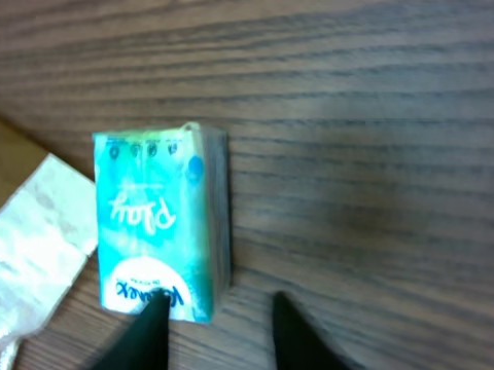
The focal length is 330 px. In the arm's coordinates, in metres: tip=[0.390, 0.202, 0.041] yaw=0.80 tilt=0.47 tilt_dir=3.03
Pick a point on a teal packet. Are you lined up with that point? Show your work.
Teal packet: at (159, 165)
Where the gripper would land: (264, 258)
Gap right in the picture ≈ -0.033 m
Gap up in the picture ≈ 0.039 m
Picture right, in the arm's axes = (cos(yaw), sin(yaw)) = (cos(0.80), sin(0.80)) = (0.697, 0.717)
Picture up, in the arm's axes = (-sin(yaw), cos(yaw)) = (-0.717, 0.697)
Move = gap right · picture right + gap up · picture up = -0.033 · (0.697, 0.717) + 0.039 · (-0.717, 0.697) = (-0.051, 0.004) m
New position = tip + move = (0.390, 0.202) + (-0.051, 0.004) = (0.339, 0.206) m
Distance to move = √((-0.051)² + 0.004²) = 0.051 m
Lined up (within 0.02 m)? 0.051 ≥ 0.02, so no
